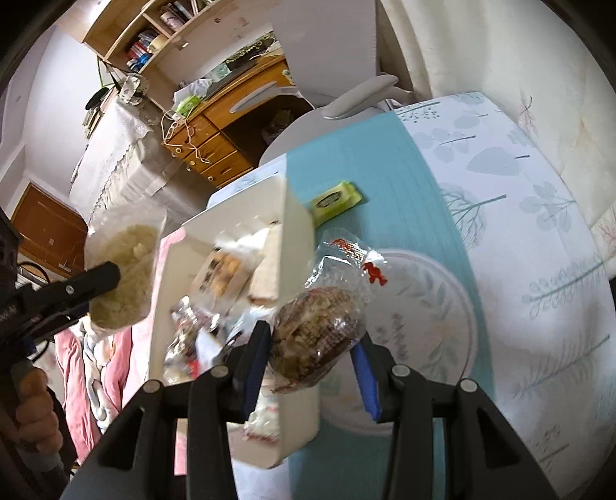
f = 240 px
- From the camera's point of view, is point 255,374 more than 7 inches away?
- Nope
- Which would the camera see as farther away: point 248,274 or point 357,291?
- Point 248,274
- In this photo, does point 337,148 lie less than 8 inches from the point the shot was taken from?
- Nope
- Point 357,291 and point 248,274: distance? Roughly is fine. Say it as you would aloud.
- Ten inches
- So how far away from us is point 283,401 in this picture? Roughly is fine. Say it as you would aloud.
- Seven inches
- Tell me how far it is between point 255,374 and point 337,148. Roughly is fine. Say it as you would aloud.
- Fifteen inches
